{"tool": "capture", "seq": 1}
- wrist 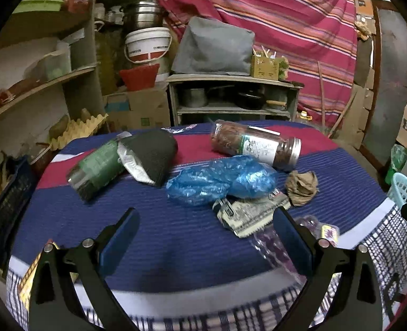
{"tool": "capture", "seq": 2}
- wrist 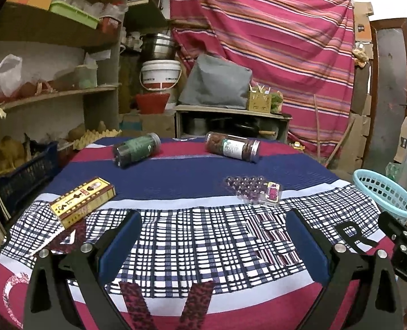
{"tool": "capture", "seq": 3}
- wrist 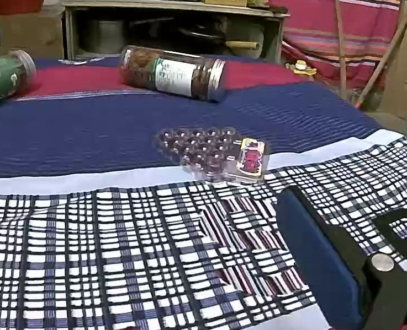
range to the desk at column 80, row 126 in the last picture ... 36.0 centimeters
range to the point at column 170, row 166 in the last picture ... 31.8 centimeters
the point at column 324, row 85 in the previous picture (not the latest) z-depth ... 130.7 centimeters
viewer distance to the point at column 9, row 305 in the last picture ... 16.6 centimeters
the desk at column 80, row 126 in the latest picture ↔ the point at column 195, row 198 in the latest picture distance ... 16.6 centimeters
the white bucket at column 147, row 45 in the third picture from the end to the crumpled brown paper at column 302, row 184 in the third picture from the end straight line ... 103.3 centimeters
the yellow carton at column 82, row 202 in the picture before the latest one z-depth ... 22.8 centimeters
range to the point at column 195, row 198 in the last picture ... 28.3 centimeters
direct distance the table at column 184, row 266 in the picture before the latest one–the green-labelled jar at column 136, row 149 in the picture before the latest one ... 30.6 centimeters
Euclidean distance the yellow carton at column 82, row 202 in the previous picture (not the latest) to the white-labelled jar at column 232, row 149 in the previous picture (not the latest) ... 35.8 centimeters
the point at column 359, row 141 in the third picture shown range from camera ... 39.1 centimeters
